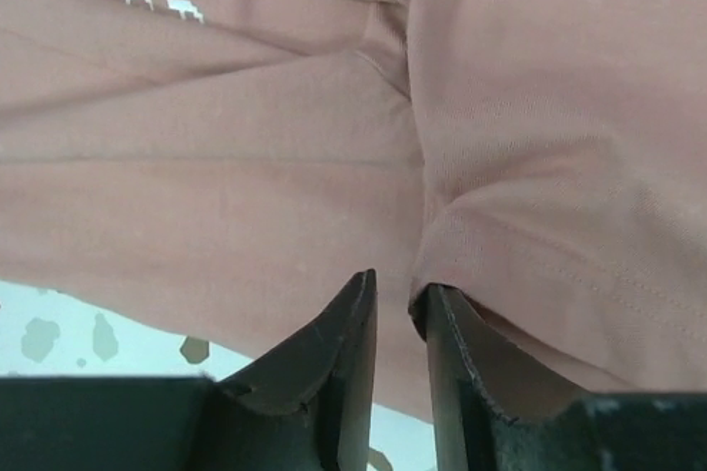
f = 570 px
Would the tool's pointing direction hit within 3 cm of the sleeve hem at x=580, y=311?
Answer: no
